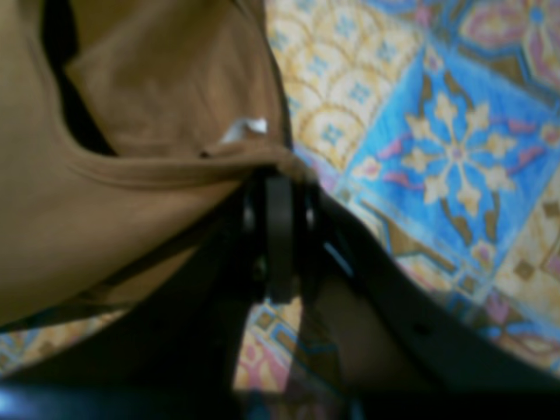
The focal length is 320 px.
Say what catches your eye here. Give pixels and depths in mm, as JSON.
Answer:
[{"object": "white tag", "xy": [242, 124], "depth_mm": 155}]

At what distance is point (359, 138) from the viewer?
172 millimetres

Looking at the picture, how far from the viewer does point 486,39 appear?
174 millimetres

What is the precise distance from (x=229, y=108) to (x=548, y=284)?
177 millimetres

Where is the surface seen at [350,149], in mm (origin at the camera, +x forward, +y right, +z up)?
(172, 38, 33)

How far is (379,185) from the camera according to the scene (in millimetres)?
167

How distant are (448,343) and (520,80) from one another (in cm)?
17.9

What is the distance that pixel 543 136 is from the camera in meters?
0.16

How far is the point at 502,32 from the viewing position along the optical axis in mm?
174

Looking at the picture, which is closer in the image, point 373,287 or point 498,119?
point 373,287

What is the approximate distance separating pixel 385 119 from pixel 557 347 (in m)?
0.14

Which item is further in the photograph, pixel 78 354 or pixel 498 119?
pixel 498 119

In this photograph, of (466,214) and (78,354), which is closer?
(78,354)

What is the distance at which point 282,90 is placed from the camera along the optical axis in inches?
6.91

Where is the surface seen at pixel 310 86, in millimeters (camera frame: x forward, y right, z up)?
(181, 17, 70)

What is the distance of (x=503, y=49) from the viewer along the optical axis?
0.17m

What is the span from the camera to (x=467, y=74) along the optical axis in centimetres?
17.2

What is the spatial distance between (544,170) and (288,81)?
0.14m
